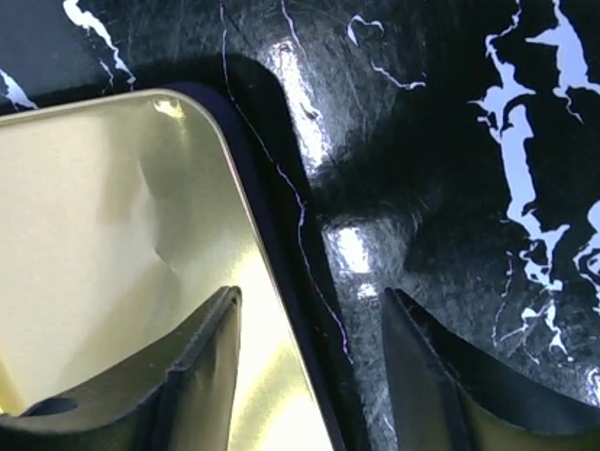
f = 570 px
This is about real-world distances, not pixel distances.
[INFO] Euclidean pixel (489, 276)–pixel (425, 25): 7 centimeters
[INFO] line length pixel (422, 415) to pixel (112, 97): 12 centimeters
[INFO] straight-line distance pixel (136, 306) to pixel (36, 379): 8 centimeters
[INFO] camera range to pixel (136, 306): 20 centimeters
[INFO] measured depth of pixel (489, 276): 15 centimeters
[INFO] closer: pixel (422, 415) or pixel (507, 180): pixel (422, 415)
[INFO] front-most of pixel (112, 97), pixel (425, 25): pixel (425, 25)
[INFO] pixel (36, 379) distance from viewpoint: 24 centimeters
